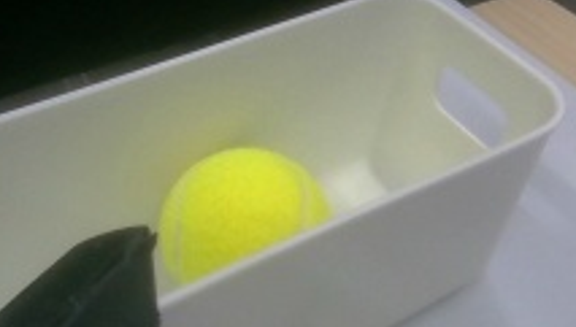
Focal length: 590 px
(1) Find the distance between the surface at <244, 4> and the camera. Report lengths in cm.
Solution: 132.3 cm.
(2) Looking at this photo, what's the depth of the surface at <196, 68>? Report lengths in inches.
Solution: 8.7 in.
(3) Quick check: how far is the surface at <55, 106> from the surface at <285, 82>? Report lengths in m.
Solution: 0.089 m.
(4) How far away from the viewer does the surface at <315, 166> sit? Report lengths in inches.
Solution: 11.2 in.
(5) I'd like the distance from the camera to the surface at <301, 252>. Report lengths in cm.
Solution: 16.1 cm.
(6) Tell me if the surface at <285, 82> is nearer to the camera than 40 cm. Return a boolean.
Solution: True
